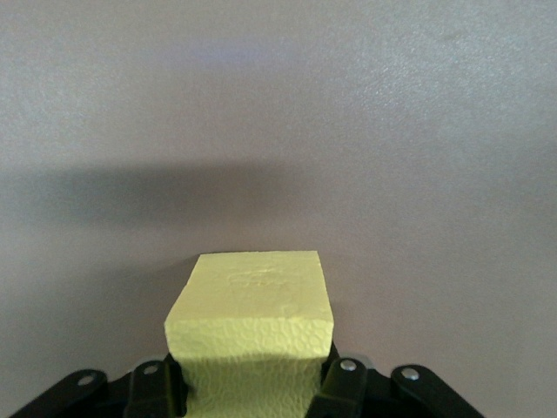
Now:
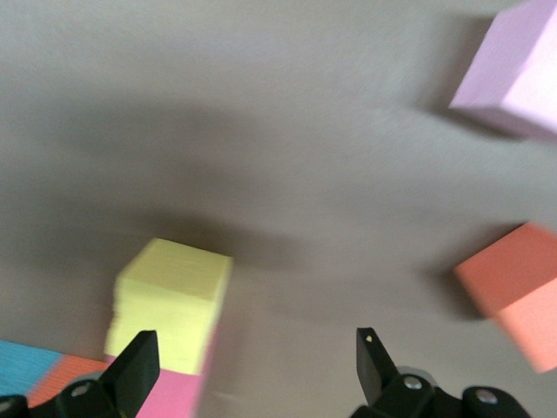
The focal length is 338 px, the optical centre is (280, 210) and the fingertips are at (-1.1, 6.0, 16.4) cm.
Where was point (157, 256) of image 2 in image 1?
[208, 277]
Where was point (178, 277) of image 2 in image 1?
[254, 296]
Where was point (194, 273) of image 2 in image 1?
[275, 283]
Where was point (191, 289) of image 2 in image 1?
[283, 308]
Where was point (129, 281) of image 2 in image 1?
[176, 325]
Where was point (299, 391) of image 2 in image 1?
out of view
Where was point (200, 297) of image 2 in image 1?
[303, 317]
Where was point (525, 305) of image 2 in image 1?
out of view
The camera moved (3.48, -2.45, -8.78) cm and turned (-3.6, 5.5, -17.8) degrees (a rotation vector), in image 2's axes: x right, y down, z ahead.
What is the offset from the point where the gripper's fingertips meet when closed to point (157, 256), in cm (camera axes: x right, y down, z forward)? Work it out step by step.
Same point in image 1: (208, 277)
Lens distortion: small
With the camera's turn undone = (208, 277) rotated by (3.6, -5.5, 17.8) degrees = (160, 226)
Parallax in y = 226 - 256 = -30 px
Pixels from centre = 226 - 210 = 16 px
Depth = (focal length * move down - pixels from centre * move ahead) / parallax = (338 * (-2.45) - 16 * (-8.78)) / (-30) = (-828.1 - (-140.48)) / (-30) = -687.62 / (-30) = 22.9 cm
Right of the camera = (x - centre x) * depth / focal length = (157 - 280) * 22.9 / 338 = -8.3 cm
Down from the camera = (y - centre y) * depth / focal length = (256 - 210) * 22.9 / 338 = 3.1 cm
Offset = (right, down, depth) - fingertips = (-8.3, 3.1, 22.9) - (-1.1, 6.0, 16.4) = (-7.2, -2.9, 6.5) cm
Would closing now pinch that exact spot? no
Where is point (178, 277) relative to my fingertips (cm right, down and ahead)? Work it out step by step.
Same point in image 1: (254, 296)
Lens distortion: small
With the camera's turn undone = (254, 296) rotated by (3.6, -5.5, 17.8) degrees = (200, 258)
Parallax in x = 200 - 178 = 22 px
Pixels from centre = 200 - 280 = -80 px
Depth = (focal length * move right - pixels from centre * move ahead) / parallax = (338 * 3.48 - (-80) * (-8.78)) / 22 = (1176.24 - 702.4) / 22 = 473.84 / 22 = 21.5 cm
Right of the camera = (x - centre x) * depth / focal length = (178 - 280) * 21.5 / 338 = -6.5 cm
Down from the camera = (y - centre y) * depth / focal length = (277 - 210) * 21.5 / 338 = 4.3 cm
Offset = (right, down, depth) - fingertips = (-6.5, 4.3, 21.5) - (-1.1, 6.0, 16.4) = (-5.4, -1.7, 5.1) cm
Would closing now pinch that exact spot? no
